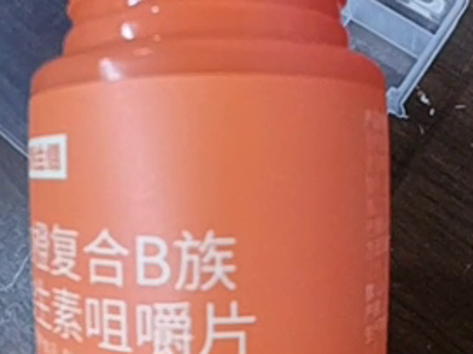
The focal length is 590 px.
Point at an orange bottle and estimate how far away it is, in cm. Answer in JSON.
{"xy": [213, 156], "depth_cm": 6.0}
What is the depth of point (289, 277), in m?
0.060
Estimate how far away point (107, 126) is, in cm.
6.3
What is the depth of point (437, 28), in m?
0.177
